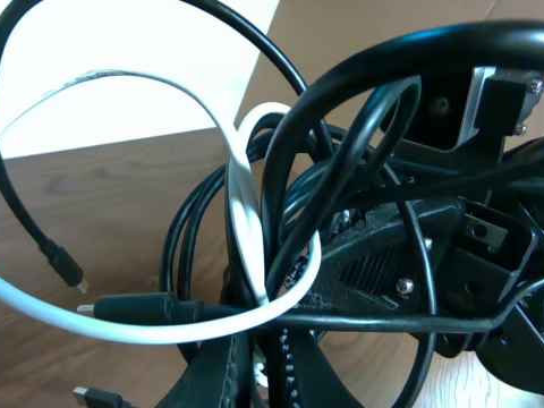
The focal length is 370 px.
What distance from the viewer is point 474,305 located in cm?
17.3

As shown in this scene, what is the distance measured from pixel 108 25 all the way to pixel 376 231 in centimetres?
57.9

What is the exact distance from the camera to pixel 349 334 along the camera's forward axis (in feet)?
1.898

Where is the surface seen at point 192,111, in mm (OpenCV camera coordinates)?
(-187, -214, 850)

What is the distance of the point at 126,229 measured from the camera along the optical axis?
550 mm

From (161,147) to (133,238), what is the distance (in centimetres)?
29.0

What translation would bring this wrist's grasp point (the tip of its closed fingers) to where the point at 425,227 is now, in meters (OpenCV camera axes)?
(0.070, -0.024, 0.065)

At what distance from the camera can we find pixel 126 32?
58.8 cm

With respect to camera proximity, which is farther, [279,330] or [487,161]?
[487,161]

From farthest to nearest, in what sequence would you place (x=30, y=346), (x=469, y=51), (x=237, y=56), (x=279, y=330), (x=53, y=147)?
(x=237, y=56) > (x=53, y=147) > (x=30, y=346) > (x=279, y=330) > (x=469, y=51)

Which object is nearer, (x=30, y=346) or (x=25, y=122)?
(x=30, y=346)

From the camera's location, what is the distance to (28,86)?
1.693 ft

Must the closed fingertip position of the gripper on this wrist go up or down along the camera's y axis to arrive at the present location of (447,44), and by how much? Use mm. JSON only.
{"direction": "up", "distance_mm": 58}

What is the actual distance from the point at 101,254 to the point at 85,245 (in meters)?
0.025

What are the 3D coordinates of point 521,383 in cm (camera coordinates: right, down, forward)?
(13.6, 9.8, 20.2)

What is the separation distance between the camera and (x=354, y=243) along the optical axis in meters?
0.147

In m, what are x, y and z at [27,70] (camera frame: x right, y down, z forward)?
(-0.343, -0.187, 0.501)

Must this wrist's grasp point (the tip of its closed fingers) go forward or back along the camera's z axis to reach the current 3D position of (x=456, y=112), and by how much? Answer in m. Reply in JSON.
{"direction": "forward", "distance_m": 0.069}

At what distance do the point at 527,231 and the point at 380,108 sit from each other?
12.0cm

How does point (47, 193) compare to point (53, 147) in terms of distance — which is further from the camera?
point (53, 147)

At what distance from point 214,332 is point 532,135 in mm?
783

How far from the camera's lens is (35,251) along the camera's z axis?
1.483ft

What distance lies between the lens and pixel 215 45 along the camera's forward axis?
0.778m

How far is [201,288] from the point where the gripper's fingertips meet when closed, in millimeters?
447

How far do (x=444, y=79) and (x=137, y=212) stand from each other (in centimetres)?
52.2

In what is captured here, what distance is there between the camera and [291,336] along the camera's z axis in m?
0.079

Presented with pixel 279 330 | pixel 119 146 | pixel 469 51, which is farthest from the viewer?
pixel 119 146
